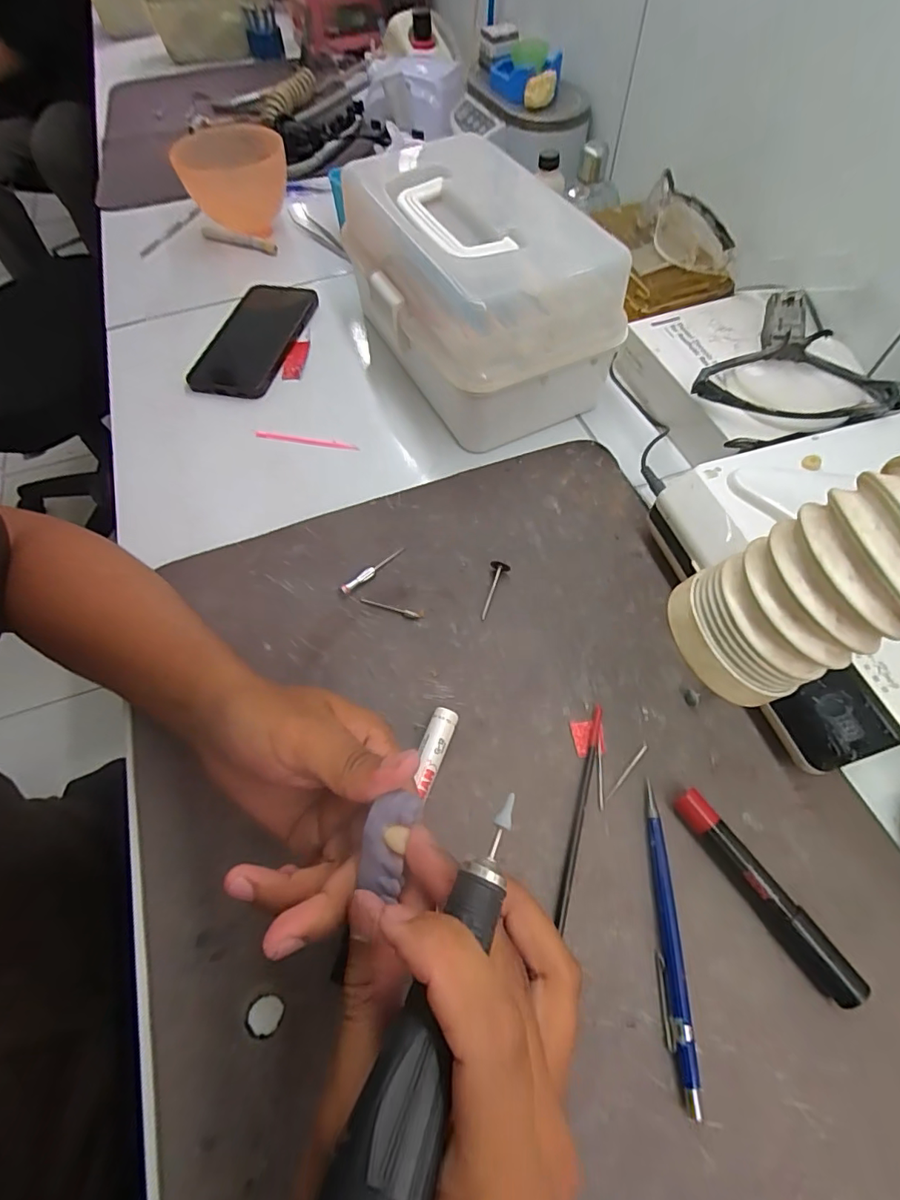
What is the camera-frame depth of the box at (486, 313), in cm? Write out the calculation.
Edges: (472, 133), (472, 452)
True size parallel to the image plane ~ 27.9 cm
Apparent size = 452 - 133 = 319 px
Focal length ~ 500 px
Depth = focal length * true size / apparent size = 500 * 27.9 / 319 = 43.7 cm
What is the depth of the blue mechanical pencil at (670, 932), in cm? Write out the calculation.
Edges: (646, 783), (694, 1120)
True size parallel to the image plane ~ 17.3 cm
Apparent size = sqrt((694 - 646)**2 + (1120 - 783)**2) = 340 px
Depth = focal length * true size / apparent size = 500 * 17.3 / 340 = 25.4 cm
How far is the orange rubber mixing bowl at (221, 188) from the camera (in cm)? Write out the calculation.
Edges: (169, 160), (286, 160)
True size parallel to the image plane ~ 14.0 cm
Apparent size = 286 - 169 = 117 px
Depth = focal length * true size / apparent size = 500 * 14.0 / 117 = 59.8 cm
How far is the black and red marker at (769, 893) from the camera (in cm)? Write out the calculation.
Edges: (679, 793), (859, 1006)
True size parallel to the image plane ~ 14.5 cm
Apparent size = sqrt((859 - 679)**2 + (1006 - 793)**2) = 279 px
Depth = focal length * true size / apparent size = 500 * 14.5 / 279 = 26.0 cm
